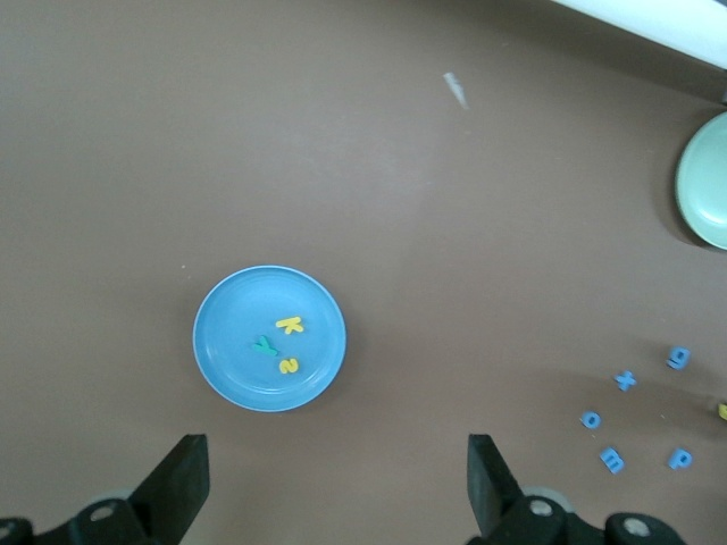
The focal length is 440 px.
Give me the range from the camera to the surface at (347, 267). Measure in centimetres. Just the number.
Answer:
60
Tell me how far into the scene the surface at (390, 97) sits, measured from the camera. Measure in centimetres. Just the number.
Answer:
57
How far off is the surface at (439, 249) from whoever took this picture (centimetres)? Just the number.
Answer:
61
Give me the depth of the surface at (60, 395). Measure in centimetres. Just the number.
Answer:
59
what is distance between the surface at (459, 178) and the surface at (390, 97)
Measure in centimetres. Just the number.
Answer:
14
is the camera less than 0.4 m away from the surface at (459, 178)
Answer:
nope
